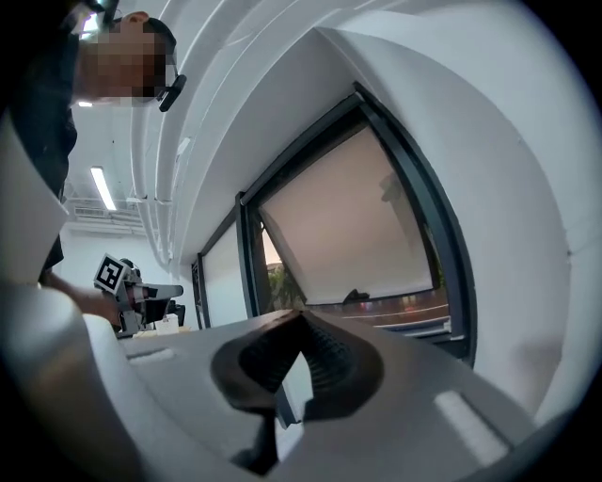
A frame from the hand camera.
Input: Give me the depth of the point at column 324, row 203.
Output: 71.7 centimetres.
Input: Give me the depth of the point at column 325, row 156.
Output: 64.6 centimetres.
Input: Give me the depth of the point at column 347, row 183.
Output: 62.2 centimetres.
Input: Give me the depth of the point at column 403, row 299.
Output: 57.4 centimetres.
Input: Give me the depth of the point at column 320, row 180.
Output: 69.7 centimetres.
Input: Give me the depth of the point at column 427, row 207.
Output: 28.3 centimetres.
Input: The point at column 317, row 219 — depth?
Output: 76.5 centimetres.
